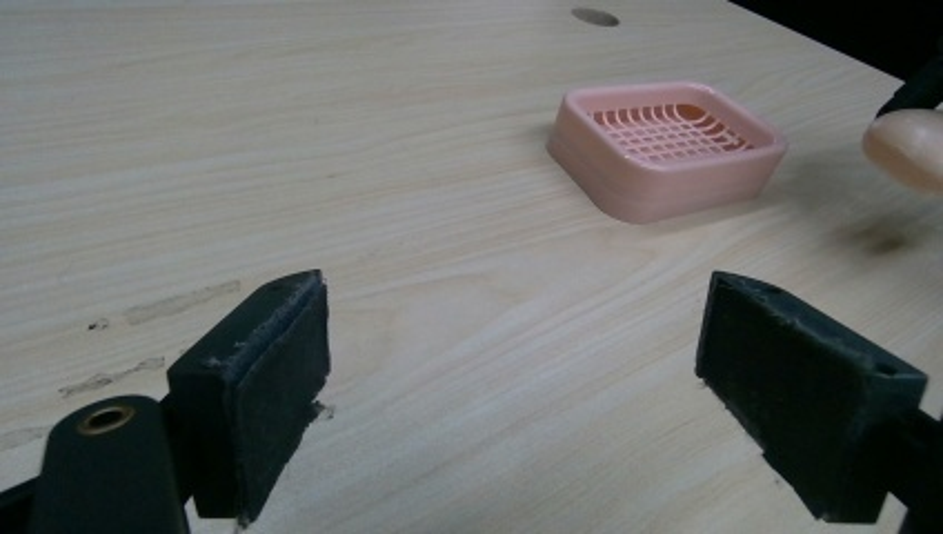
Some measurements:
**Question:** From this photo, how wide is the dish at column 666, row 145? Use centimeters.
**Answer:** Around 12.9 cm

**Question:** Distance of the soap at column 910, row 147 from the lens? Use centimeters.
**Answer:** Around 21.9 cm

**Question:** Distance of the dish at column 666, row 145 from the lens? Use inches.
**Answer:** Around 11.4 in

